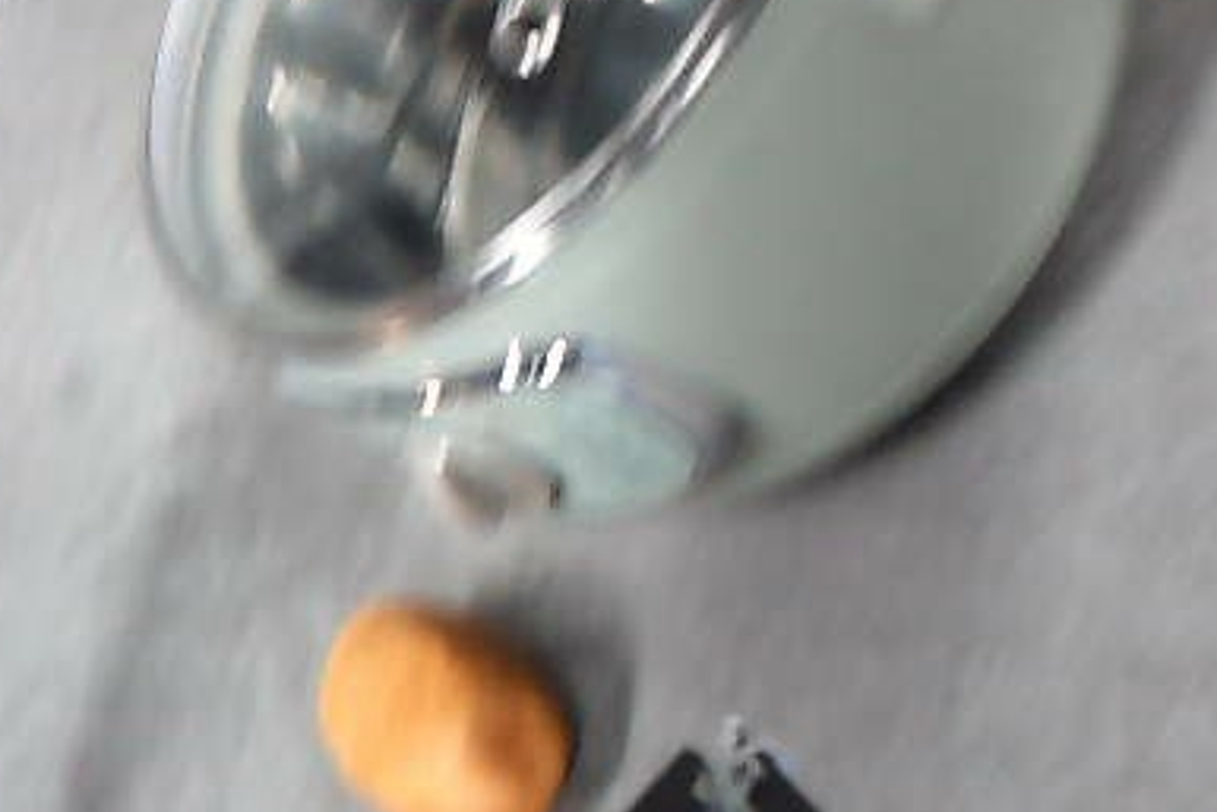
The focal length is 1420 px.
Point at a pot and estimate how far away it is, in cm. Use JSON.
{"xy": [785, 96], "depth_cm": 27.9}
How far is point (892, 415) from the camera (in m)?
0.35
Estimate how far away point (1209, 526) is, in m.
0.32
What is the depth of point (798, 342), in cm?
32.2
